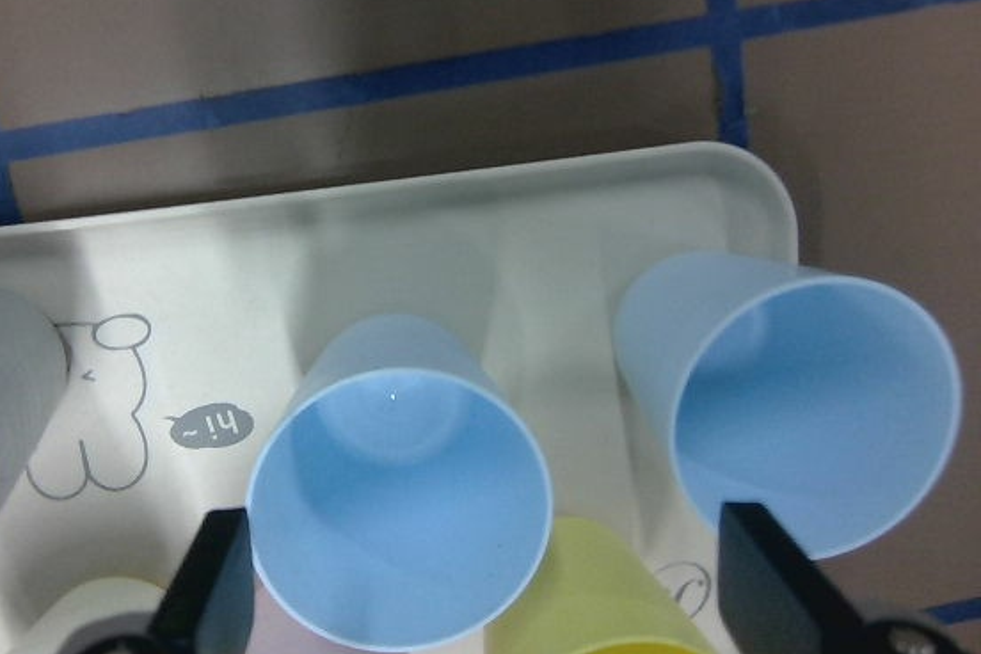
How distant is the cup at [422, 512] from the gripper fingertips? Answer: about 9.7 centimeters
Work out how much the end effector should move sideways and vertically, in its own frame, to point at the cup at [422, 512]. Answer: left: 1.2 centimeters, down: 3.8 centimeters
